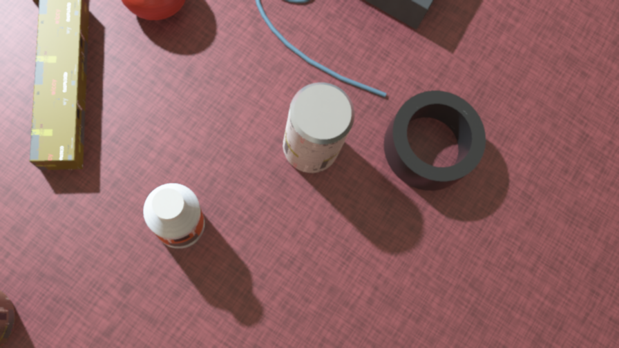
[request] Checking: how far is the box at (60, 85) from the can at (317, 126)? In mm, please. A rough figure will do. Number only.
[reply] 297
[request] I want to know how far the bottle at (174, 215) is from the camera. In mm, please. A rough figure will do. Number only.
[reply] 595
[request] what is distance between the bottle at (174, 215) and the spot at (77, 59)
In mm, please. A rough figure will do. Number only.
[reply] 241
